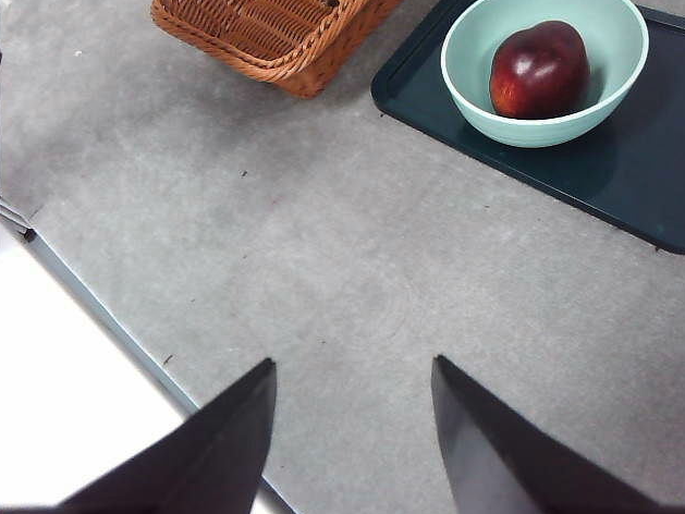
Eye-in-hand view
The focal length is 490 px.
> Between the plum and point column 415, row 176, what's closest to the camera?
the plum
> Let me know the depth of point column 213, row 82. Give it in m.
0.464 m
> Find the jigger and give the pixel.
I can't see the jigger here.
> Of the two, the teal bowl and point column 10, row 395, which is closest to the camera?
the teal bowl
